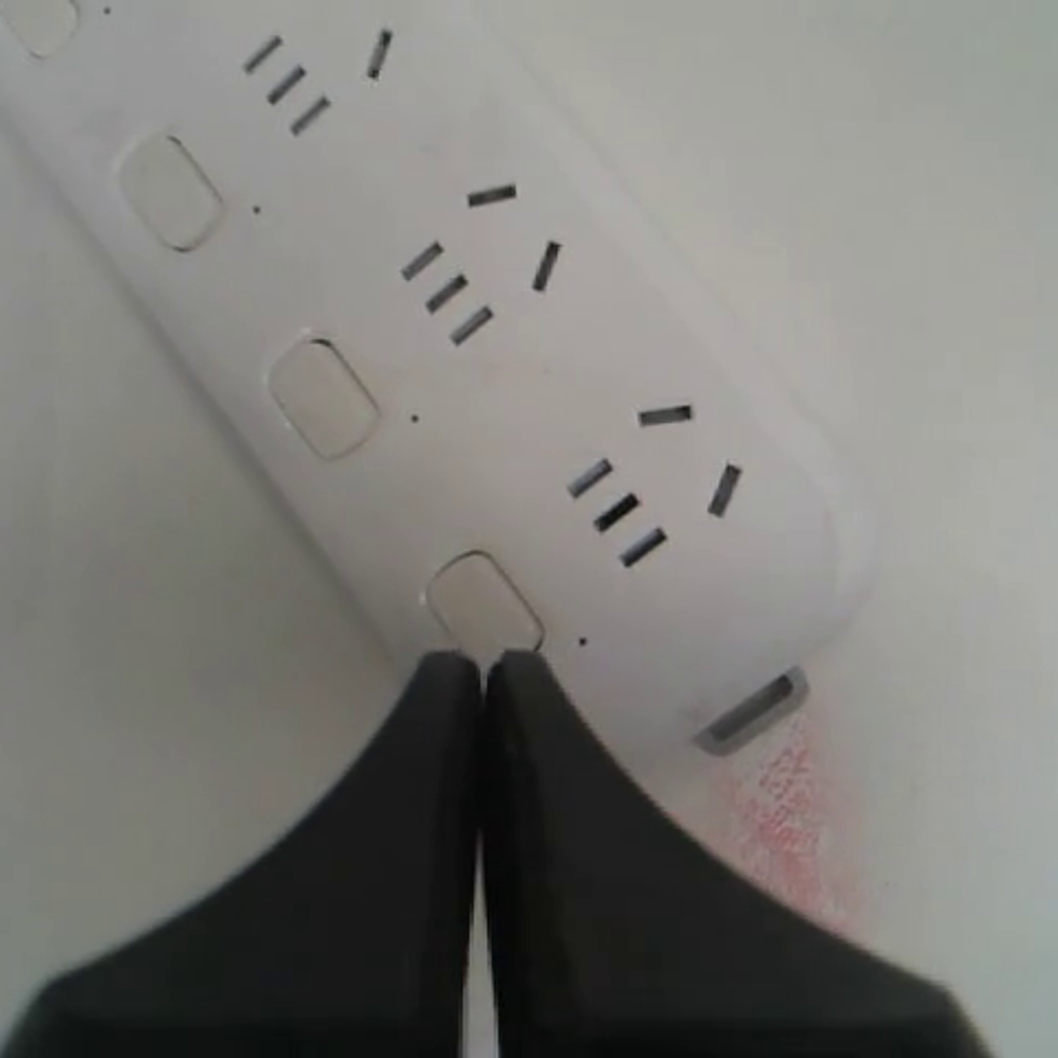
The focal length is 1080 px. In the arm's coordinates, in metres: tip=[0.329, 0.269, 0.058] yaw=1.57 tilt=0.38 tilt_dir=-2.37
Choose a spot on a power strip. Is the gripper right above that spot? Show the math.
Power strip: at (525, 435)
Going straight down, the gripper lands at: (577, 648)
Offset right in the image: about -0.005 m
Offset up in the image: about 0.038 m
Image right, in the arm's axes = (cos(yaw), sin(yaw)) = (cos(1.57), sin(1.57)) = (0.001, 1.000)
Image up, in the arm's axes = (-sin(yaw), cos(yaw)) = (-1.000, 0.001)
Move = offset right * image right + offset up * image up = -0.005 * (0.001, 1.000) + 0.038 * (-1.000, 0.001) = (-0.038, -0.005) m
Target = tip + move = (0.329, 0.269) + (-0.038, -0.005) = (0.291, 0.264) m
Distance to move = sqrt((-0.038)^2 + (-0.005)^2) = 0.038 m
Lined up (within 0.02 m)? 0.038 >= 0.02, so no
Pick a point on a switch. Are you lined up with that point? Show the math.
Switch: at (168, 188)
Going straight down, the gripper lands at: (577, 648)
Offset right in the image: about -0.063 m
Offset up in the image: about 0.075 m
Image right, in the arm's axes = (cos(yaw), sin(yaw)) = (cos(1.57), sin(1.57)) = (0.001, 1.000)
Image up, in the arm's axes = (-sin(yaw), cos(yaw)) = (-1.000, 0.001)
Move = offset right * image right + offset up * image up = -0.063 * (0.001, 1.000) + 0.075 * (-1.000, 0.001) = (-0.075, -0.063) m
Target = tip + move = (0.329, 0.269) + (-0.075, -0.063) = (0.254, 0.206) m
Distance to move = sqrt((-0.075)^2 + (-0.063)^2) = 0.098 m
Lined up (within 0.02 m)? 0.098 >= 0.02, so no
